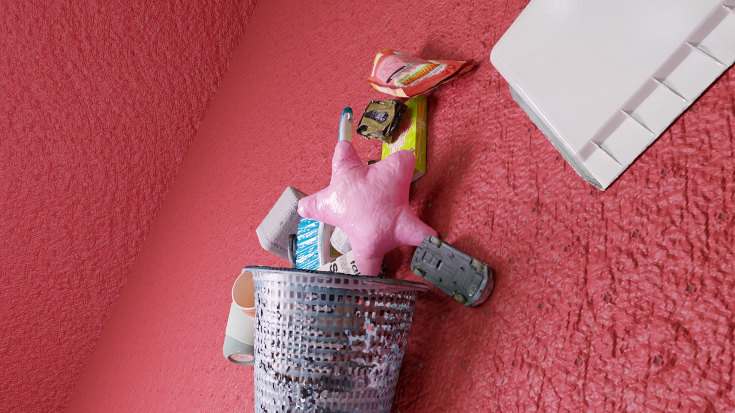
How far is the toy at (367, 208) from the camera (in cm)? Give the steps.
Edge pixels: (338, 141), (436, 236)
Physical size across the line of sight: about 18.5 cm
Size in pixels = sqrt((436 - 338)^2 + (236 - 141)^2) = 136 px
Focal length: about 530 px
Distance from the camera = focal length * physical size / size in pixels = 530 * 18.5 / 136 = 72.1 cm
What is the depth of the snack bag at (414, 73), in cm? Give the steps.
Edge pixels: (375, 57), (470, 70)
Physical size across the line of sight: about 15.6 cm
Size in pixels = sqrt((470 - 375)^2 + (70 - 57)^2) = 96 px
Distance from the camera = focal length * physical size / size in pixels = 530 * 15.6 / 96 = 86.1 cm
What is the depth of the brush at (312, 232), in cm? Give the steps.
Edge pixels: (346, 106), (351, 274)
Physical size across the line of sight: about 28.9 cm
Size in pixels = sqrt((351 - 346)^2 + (274 - 106)^2) = 168 px
Distance from the camera = focal length * physical size / size in pixels = 530 * 28.9 / 168 = 91.2 cm
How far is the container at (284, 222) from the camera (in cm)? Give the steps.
Edge pixels: (293, 187), (270, 252)
Physical size across the line of sight: about 13.3 cm
Size in pixels = sqrt((293 - 270)^2 + (252 - 187)^2) = 69 px
Distance from the camera = focal length * physical size / size in pixels = 530 * 13.3 / 69 = 102.2 cm
